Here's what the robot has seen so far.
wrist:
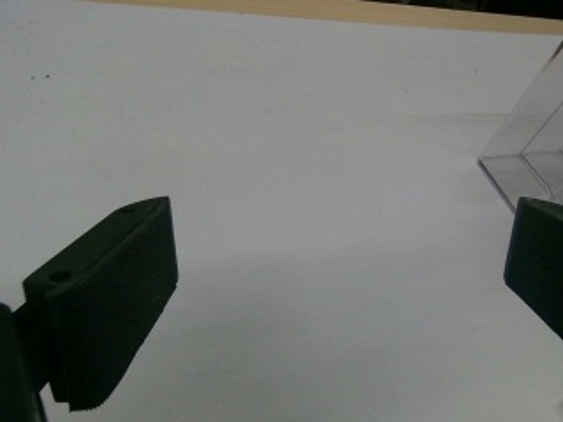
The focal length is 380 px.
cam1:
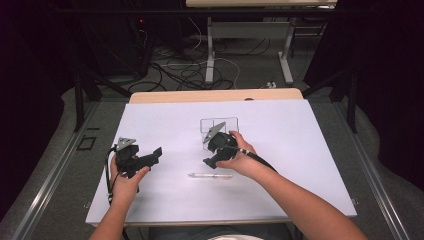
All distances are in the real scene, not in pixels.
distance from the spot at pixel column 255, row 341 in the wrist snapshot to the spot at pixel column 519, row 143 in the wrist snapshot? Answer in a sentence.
The vector from the spot at pixel column 255, row 341 in the wrist snapshot to the spot at pixel column 519, row 143 in the wrist snapshot has a length of 20.0 centimetres.

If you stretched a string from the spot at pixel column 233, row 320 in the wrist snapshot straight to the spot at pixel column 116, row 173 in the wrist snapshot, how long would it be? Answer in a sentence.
The straight-line distance between the spot at pixel column 233, row 320 in the wrist snapshot and the spot at pixel column 116, row 173 in the wrist snapshot is 10.4 centimetres.

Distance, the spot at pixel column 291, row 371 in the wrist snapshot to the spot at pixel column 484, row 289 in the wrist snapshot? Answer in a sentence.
The estimated distance from the spot at pixel column 484, row 289 in the wrist snapshot to the spot at pixel column 291, row 371 in the wrist snapshot is 11.5 centimetres.

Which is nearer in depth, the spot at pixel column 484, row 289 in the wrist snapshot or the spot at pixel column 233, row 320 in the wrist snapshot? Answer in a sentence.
The nearer to the camera, of the spot at pixel column 484, row 289 in the wrist snapshot and the spot at pixel column 233, row 320 in the wrist snapshot, is the spot at pixel column 233, row 320 in the wrist snapshot.

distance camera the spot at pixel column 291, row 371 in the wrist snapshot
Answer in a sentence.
The range from the camera to the spot at pixel column 291, row 371 in the wrist snapshot is 16.0 centimetres.

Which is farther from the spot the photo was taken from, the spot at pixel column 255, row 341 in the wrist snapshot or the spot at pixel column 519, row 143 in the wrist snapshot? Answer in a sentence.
From the camera's viewpoint, the farther of the spot at pixel column 255, row 341 in the wrist snapshot and the spot at pixel column 519, row 143 in the wrist snapshot is the spot at pixel column 519, row 143 in the wrist snapshot.

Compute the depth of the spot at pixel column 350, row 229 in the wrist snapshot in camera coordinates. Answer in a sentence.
The distance from the camera to the spot at pixel column 350, row 229 in the wrist snapshot is 21.1 centimetres.

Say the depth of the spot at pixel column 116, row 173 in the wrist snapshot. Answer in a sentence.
Measured from the camera, the spot at pixel column 116, row 173 in the wrist snapshot is 21.3 centimetres away.

